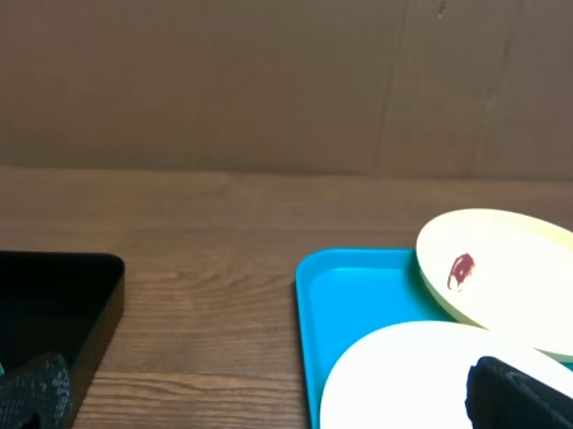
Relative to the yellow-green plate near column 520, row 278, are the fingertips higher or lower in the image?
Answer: lower
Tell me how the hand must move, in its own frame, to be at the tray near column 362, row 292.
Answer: right 8.4 cm, down 14.5 cm, forward 24.2 cm
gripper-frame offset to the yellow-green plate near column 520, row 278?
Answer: right 23.6 cm, down 14.0 cm, forward 25.8 cm
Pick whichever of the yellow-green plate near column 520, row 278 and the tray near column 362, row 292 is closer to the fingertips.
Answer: the tray
